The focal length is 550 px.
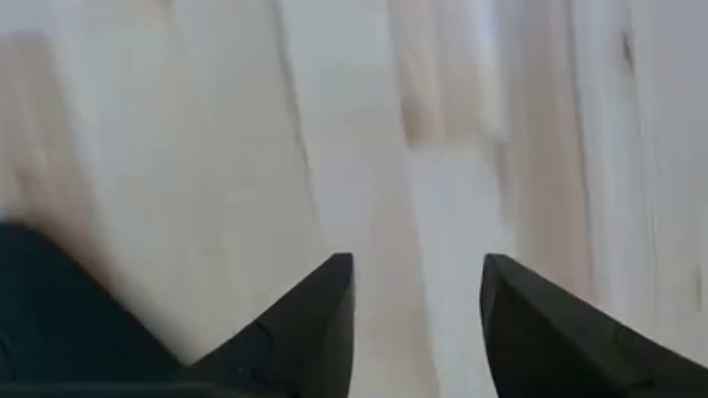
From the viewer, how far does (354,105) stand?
23.6 cm

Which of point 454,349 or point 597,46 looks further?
point 454,349

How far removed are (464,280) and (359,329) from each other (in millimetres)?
54

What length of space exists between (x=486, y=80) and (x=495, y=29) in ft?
0.070

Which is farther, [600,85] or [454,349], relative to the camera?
[454,349]

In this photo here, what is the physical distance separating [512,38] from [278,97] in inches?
4.05

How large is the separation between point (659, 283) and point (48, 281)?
0.274m

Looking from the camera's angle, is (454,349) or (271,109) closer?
(271,109)

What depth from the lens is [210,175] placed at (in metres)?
0.240

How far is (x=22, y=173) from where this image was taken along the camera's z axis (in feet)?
0.780

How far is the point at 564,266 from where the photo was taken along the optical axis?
0.254 metres

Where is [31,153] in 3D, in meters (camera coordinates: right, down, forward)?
(-0.138, -0.020, 0.236)

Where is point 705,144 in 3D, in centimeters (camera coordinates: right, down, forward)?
(15.9, -2.5, 24.4)

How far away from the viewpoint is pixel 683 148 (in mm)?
244

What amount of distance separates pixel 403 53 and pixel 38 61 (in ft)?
0.501

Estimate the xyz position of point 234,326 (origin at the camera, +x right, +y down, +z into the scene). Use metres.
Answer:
(-0.055, 0.058, 0.255)

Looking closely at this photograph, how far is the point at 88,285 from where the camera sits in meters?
0.236

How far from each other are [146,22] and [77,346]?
14.0 centimetres

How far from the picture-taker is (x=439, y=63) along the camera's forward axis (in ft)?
0.765

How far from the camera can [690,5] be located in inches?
9.09

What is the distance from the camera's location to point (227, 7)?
22.6 cm
